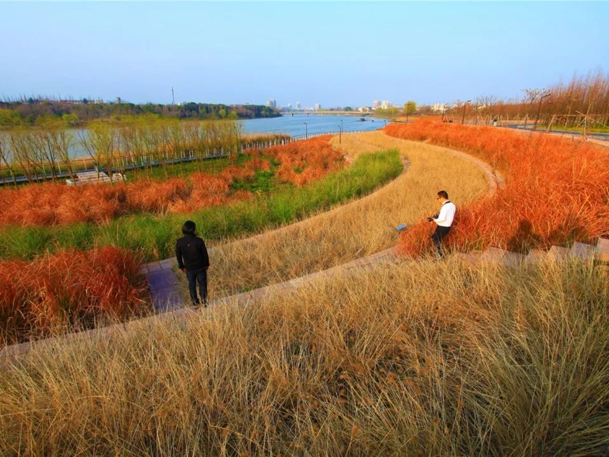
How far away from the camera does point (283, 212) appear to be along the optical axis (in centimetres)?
915

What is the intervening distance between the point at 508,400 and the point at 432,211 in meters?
6.09

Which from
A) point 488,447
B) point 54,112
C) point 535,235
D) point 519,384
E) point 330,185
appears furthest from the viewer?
point 54,112

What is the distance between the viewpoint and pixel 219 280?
5.13 m

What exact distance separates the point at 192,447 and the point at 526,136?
1604 centimetres

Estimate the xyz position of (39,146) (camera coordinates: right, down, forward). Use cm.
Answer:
(-1799, -552, 2044)

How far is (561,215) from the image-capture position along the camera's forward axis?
15.2 feet

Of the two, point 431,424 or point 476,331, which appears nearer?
point 431,424

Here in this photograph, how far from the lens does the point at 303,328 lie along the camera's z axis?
2.95 metres

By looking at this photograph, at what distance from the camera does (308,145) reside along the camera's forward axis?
32698 mm

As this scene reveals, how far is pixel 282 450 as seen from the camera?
1839 mm

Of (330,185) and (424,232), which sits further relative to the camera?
(330,185)

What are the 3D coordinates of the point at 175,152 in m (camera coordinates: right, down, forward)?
(-11.54, -6.81, 27.40)

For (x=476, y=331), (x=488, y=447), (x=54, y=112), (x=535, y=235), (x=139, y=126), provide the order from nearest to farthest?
(x=488, y=447) < (x=476, y=331) < (x=535, y=235) < (x=139, y=126) < (x=54, y=112)

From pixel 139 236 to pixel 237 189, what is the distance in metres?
10.2

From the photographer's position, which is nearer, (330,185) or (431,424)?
(431,424)

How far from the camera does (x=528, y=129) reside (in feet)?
80.0

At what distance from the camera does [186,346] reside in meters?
2.56

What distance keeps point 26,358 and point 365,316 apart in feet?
9.95

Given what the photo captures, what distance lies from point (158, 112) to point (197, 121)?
3316 centimetres

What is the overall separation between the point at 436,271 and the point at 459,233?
205cm

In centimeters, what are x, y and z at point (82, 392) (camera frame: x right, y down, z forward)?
(-157, 116, 215)

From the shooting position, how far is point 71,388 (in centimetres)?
214
